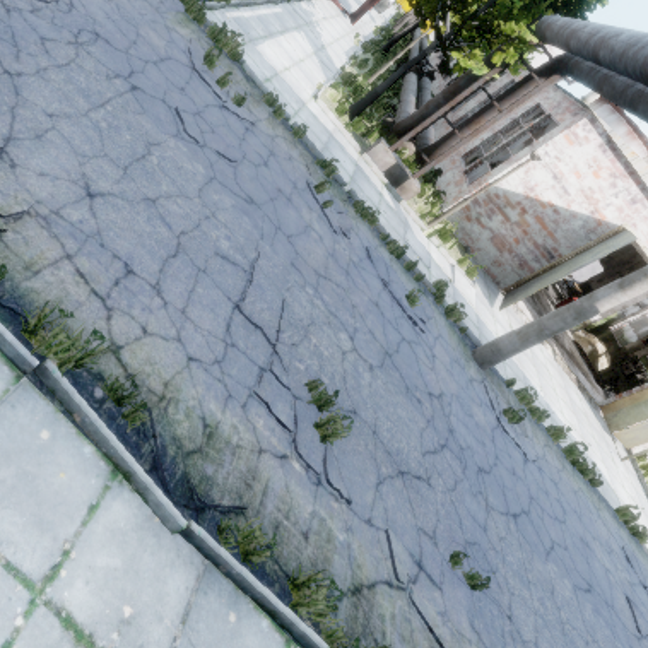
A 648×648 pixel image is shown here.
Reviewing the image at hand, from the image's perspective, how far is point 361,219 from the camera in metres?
11.8

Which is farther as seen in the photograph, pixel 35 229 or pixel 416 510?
pixel 416 510

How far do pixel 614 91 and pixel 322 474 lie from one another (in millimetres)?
8236

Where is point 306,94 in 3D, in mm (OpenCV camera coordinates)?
(-466, -5957, 13602)

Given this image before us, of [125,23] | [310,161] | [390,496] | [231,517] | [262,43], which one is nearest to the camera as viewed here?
[231,517]

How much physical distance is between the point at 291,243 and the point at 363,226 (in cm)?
353

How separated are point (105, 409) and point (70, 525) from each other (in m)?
0.91

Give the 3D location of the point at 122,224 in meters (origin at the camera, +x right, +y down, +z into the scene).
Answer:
(-2.14, -1.05, 5.45)

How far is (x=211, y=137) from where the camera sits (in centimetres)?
808

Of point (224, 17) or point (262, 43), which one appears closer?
point (224, 17)

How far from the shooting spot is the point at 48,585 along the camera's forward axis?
3.38 metres

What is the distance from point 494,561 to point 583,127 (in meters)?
12.8

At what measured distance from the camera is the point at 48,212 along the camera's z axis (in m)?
4.69

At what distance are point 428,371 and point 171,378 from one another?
6.15m

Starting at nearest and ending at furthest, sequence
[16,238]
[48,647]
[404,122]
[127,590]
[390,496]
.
[48,647], [127,590], [16,238], [390,496], [404,122]

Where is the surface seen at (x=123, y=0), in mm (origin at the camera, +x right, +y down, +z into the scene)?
(-3281, -5324, 8040)

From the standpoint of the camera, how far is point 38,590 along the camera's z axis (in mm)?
3320

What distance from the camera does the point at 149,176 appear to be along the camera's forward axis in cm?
626

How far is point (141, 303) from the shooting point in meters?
5.15

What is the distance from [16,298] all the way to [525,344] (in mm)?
10589

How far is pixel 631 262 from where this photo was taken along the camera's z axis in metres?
31.6

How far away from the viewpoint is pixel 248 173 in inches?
335

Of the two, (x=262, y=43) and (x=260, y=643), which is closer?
(x=260, y=643)
